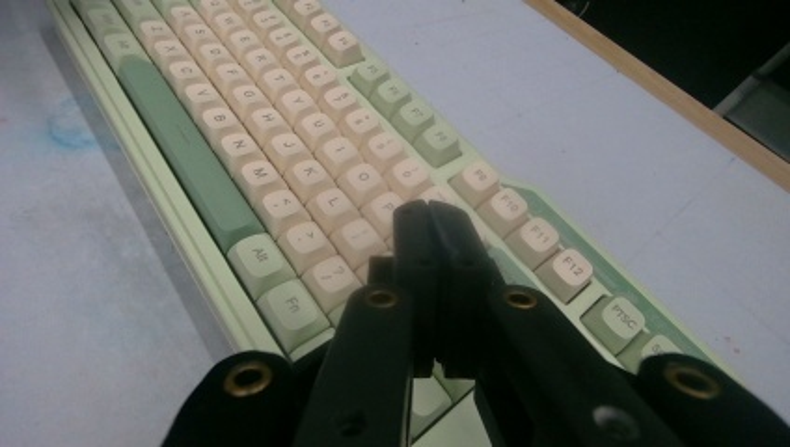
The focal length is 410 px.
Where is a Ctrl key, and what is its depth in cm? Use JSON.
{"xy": [297, 321], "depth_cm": 13.9}
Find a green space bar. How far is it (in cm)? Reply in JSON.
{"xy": [226, 213], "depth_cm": 15.8}
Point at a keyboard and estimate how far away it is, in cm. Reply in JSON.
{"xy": [284, 140], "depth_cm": 18.5}
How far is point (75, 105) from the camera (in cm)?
20.8
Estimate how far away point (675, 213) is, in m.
0.268
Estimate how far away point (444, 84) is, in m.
0.294
